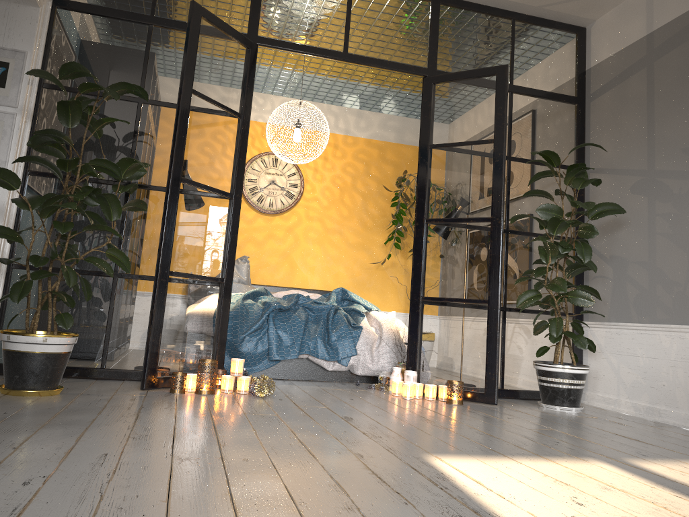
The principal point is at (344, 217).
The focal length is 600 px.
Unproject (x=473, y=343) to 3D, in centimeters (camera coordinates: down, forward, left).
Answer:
(83, 394, -85)

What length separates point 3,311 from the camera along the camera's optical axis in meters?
3.53

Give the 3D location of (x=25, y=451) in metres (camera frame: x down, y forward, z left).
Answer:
(0.72, 1.84, 0.98)

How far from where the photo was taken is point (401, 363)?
14.1 feet

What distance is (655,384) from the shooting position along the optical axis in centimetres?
378

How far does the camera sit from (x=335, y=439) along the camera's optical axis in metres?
2.36

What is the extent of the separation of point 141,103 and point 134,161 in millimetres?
750

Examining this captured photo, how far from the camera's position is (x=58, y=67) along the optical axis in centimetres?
381

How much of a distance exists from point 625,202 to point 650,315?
83cm

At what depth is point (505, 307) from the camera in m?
4.38

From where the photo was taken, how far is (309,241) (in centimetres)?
679

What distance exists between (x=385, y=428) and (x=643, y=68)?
125 inches

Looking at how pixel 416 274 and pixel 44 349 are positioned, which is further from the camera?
pixel 416 274

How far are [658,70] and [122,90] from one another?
11.4 feet

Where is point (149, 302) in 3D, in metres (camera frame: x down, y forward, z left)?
(0.53, 3.75, 1.23)

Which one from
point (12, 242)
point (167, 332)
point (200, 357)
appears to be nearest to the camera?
point (12, 242)

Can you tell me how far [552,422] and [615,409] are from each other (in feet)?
3.36

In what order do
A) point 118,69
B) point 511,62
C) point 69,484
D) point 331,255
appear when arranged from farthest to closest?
point 331,255 > point 511,62 > point 118,69 > point 69,484

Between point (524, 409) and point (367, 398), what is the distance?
1.00 m

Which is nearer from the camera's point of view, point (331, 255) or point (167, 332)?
point (167, 332)

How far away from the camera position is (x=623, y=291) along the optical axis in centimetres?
415

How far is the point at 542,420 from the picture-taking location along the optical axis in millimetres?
3362

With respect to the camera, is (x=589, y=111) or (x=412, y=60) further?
(x=589, y=111)
